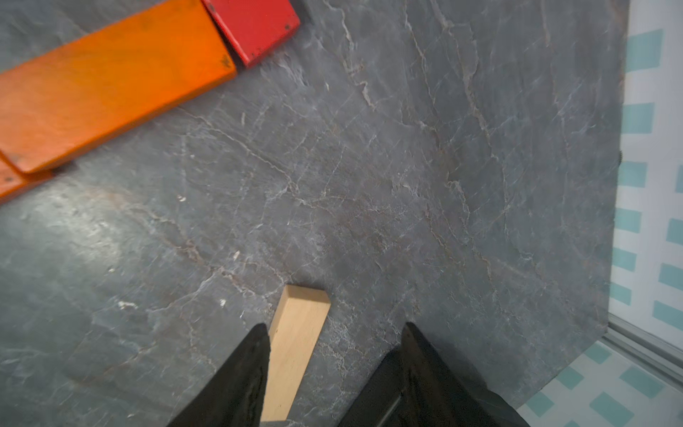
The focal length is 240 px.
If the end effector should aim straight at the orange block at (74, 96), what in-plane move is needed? Move 10.2 cm left and 8.2 cm up to align with the orange block at (74, 96).
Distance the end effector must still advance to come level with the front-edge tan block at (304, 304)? 4.6 cm ahead.
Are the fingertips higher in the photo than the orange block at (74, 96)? No.
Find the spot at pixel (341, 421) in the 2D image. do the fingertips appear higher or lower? In the 2D image, the fingertips appear higher than the spot at pixel (341, 421).
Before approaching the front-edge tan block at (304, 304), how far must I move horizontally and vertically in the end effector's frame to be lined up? The alignment correction needed for the front-edge tan block at (304, 304) in the tool frame is 2.1 cm left and 3.1 cm down.
